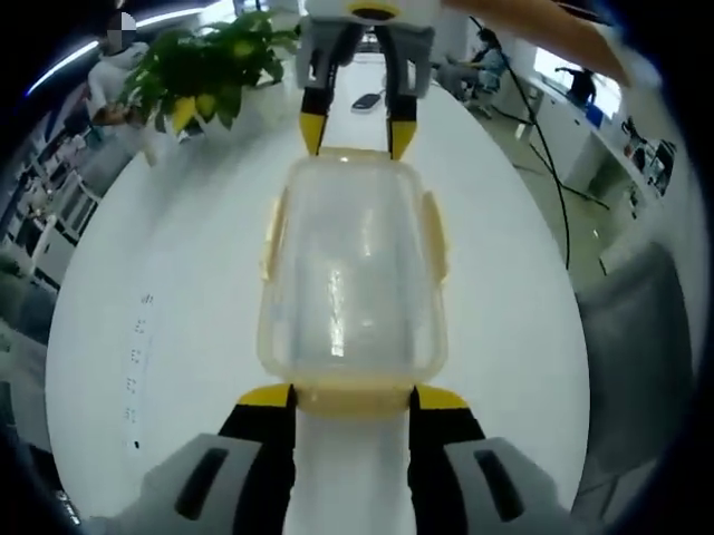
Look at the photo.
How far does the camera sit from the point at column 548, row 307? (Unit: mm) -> Depth: 211 mm.
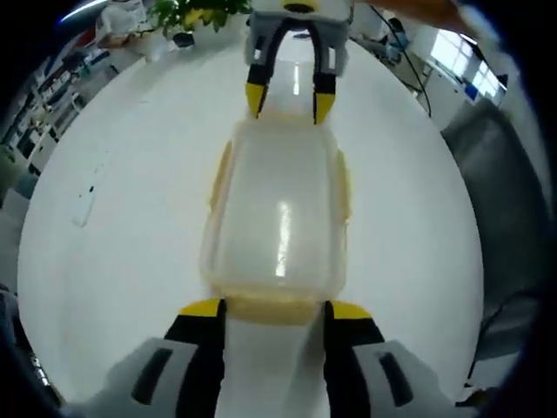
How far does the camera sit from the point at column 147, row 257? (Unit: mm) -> Depth: 132 mm.
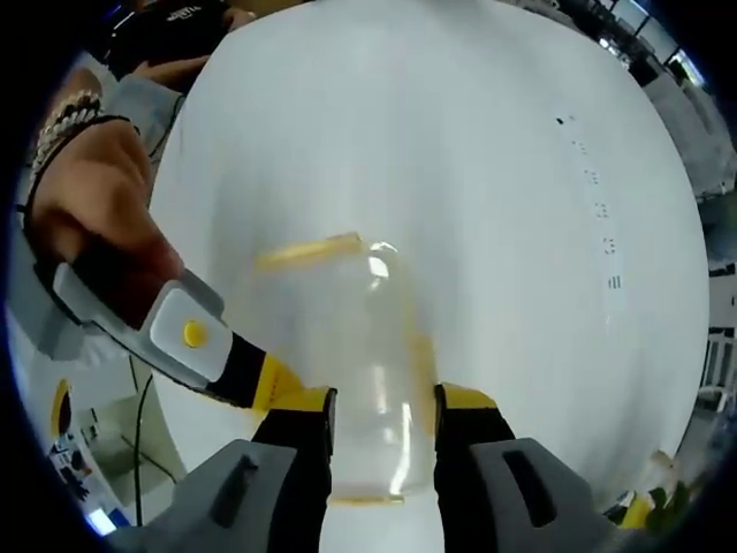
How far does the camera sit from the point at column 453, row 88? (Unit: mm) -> Depth: 206 mm.
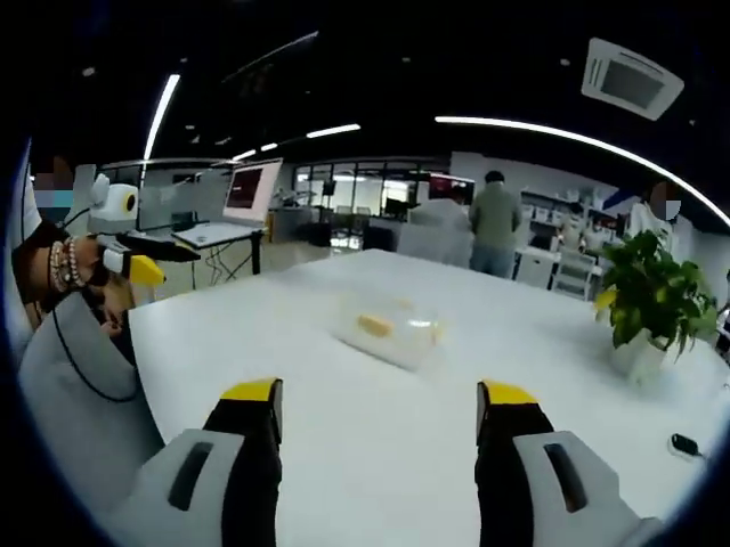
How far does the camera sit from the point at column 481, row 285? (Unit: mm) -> Depth: 860 mm.
